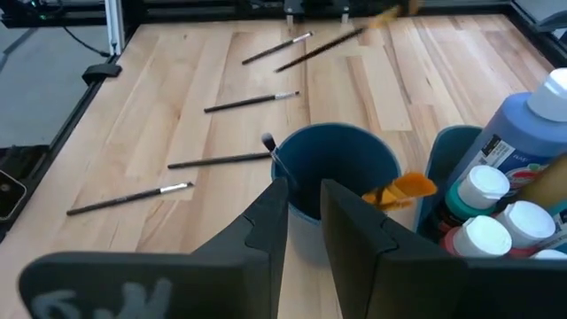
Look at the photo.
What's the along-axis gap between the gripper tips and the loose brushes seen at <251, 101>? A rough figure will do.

Looks like 0.33 metres.

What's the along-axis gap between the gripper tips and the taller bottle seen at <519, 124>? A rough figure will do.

Looks like 0.09 metres.

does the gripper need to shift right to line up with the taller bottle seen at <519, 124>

yes

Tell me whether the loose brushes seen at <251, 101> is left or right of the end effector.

Hmm, left.

